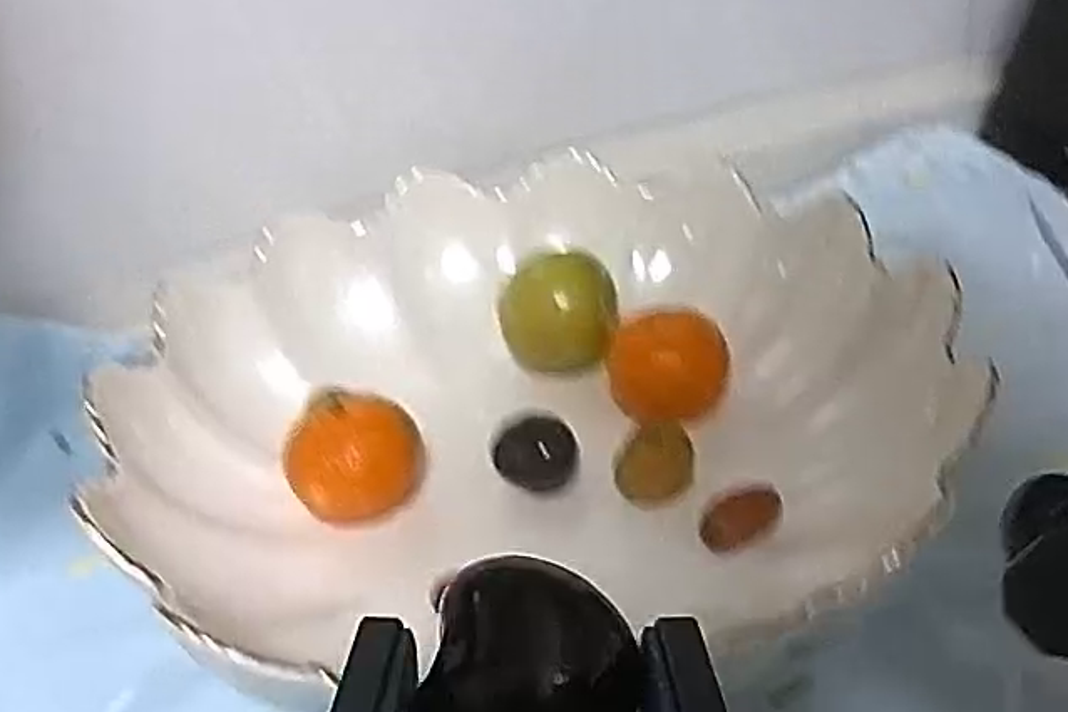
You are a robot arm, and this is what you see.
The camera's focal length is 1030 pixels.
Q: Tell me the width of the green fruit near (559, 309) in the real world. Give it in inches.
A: 1.8
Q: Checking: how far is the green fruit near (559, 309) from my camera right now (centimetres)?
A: 39.0
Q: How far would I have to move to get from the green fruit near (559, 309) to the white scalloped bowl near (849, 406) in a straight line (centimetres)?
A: 11.5
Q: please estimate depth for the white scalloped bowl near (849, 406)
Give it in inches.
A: 13.5
